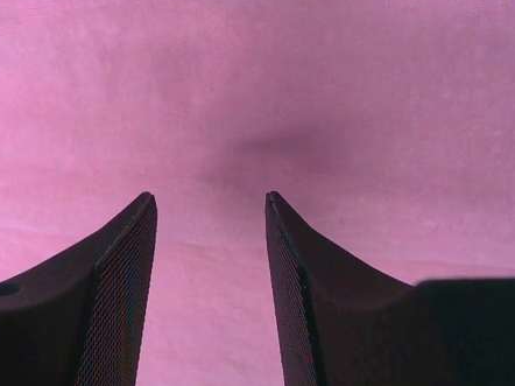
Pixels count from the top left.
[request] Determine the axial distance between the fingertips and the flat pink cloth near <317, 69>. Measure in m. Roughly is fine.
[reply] 0.04 m.
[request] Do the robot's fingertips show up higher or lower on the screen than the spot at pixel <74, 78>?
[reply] Lower.
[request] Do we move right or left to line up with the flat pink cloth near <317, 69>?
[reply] Right.
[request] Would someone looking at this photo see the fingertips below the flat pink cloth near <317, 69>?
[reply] Yes.
